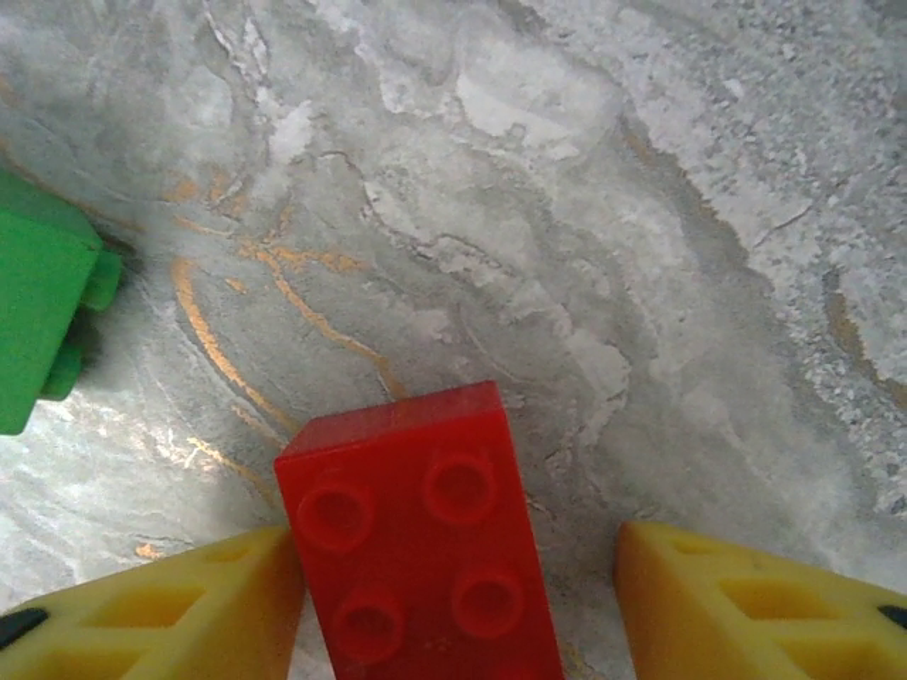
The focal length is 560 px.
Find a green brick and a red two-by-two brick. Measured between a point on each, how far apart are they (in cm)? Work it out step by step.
Green brick: pixel (58, 269), depth ≈ 7.3 cm
Red two-by-two brick: pixel (404, 502), depth ≈ 7.3 cm
Difference in the image plane ≈ 5.6 cm
Depth difference = 7.3 - 7.3 = 0.0 cm
Straight-line distance = sqrt(difference in the image plane^2 + depth difference^2) = sqrt(5.6^2 + 0.0^2) = 5.6 cm
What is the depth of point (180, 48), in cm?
8.3
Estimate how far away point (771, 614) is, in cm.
7.2
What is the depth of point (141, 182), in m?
0.086
